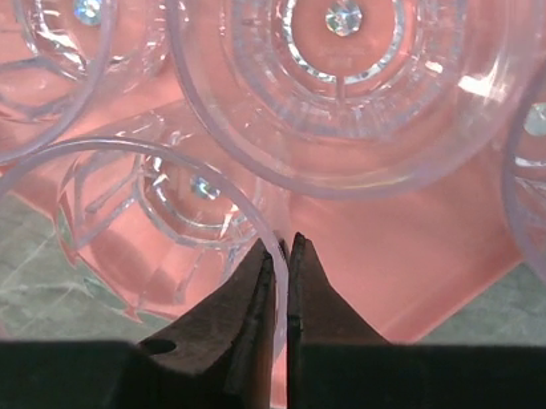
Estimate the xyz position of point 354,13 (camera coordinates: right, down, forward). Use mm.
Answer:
(31, -72, 193)

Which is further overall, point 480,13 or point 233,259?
point 233,259

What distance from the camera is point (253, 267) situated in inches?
4.59

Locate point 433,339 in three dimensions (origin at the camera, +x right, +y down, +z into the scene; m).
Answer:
(0.074, 0.062, 0.239)

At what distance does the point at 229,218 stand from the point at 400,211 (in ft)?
0.237

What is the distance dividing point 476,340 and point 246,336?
0.188 metres

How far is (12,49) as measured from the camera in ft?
0.694

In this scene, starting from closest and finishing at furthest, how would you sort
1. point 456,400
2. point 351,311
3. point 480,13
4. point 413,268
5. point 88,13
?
point 456,400, point 351,311, point 480,13, point 88,13, point 413,268

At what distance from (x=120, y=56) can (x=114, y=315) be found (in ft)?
0.395

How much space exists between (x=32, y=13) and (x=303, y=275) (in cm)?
16.6

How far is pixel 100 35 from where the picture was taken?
0.676 feet

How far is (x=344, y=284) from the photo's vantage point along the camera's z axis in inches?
9.08

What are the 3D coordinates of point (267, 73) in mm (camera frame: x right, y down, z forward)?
(-2, -51, 202)

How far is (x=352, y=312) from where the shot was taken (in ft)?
0.298

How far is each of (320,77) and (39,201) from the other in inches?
5.32

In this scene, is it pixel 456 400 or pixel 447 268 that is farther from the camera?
pixel 447 268

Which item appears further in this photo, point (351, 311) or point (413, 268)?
point (413, 268)

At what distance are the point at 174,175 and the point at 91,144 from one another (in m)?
0.038

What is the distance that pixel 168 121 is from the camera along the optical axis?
216mm

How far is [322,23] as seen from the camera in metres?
0.197

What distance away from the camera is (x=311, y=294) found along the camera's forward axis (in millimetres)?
99

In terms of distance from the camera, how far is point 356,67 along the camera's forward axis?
0.200m

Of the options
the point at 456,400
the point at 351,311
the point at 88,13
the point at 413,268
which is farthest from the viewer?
the point at 413,268
